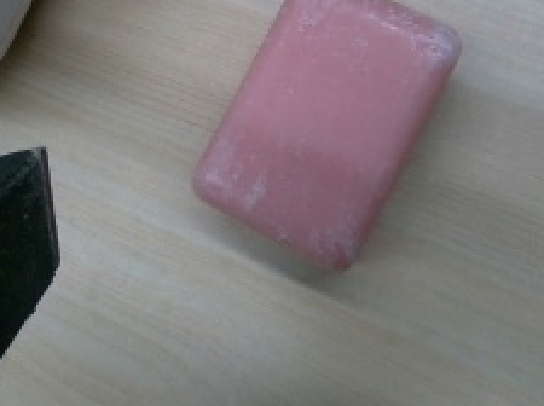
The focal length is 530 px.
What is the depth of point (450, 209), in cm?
16.3
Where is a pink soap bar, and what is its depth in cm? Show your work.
Pixel: (344, 85)
Endpoints: (266, 232), (387, 0)
Size in pixels = sqrt((387 - 266)^2 + (232 - 0)^2) = 262 px
Actual size: about 7.3 cm
Distance from the camera = focal length * actual size / size in pixels = 530 * 7.3 / 262 = 14.8 cm
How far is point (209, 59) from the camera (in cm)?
18.4
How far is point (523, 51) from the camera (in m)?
0.166
